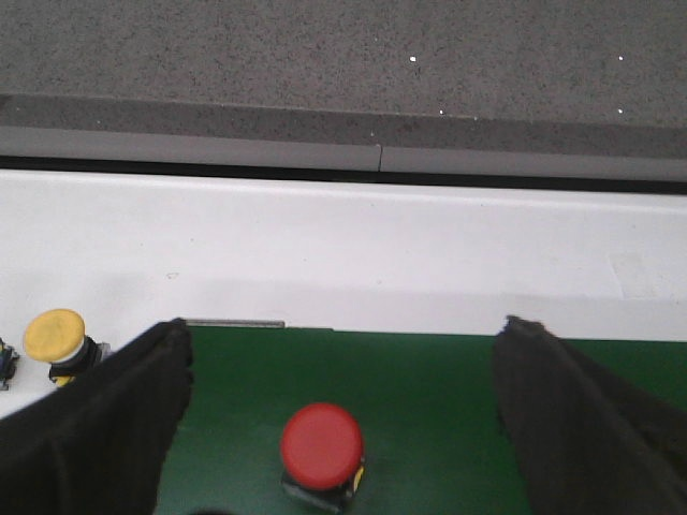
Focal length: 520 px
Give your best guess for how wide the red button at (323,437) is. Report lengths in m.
Approx. 0.039 m.
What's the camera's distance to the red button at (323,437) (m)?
Approx. 0.254 m.
